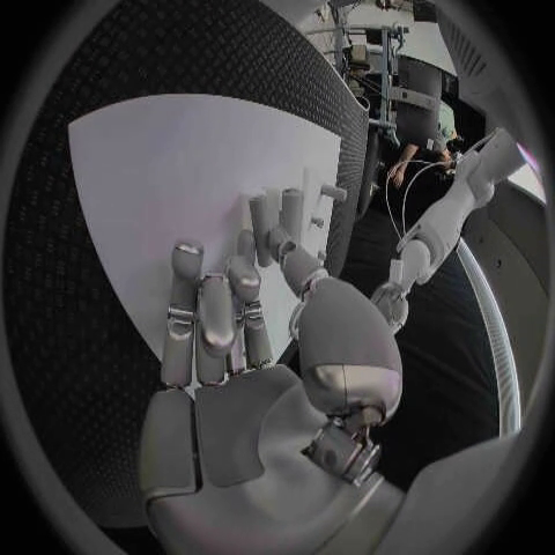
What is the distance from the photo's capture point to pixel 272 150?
13.8cm

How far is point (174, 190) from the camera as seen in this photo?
3.27 inches

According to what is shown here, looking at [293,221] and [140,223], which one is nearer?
[140,223]

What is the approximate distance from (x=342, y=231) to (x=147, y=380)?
2.012ft

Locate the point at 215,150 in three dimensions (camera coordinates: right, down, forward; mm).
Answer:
(-42, -74, 95)

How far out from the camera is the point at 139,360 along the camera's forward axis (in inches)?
3.70

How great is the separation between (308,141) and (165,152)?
0.589ft

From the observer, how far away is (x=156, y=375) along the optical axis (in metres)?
0.11

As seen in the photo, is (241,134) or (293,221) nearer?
(241,134)

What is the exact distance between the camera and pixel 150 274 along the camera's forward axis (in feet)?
0.28

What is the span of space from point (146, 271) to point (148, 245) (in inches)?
0.55

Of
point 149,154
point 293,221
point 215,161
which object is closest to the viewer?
point 149,154

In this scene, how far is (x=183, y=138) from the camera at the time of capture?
0.07 metres

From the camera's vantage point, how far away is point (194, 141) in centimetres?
8.1

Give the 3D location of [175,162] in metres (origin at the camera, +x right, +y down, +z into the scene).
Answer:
(-0.062, -0.058, 0.077)

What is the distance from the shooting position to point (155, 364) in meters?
0.11

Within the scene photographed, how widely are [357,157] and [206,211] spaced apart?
1.861ft

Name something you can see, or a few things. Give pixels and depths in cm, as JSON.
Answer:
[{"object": "board", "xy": [174, 197], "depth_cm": 8.5}]
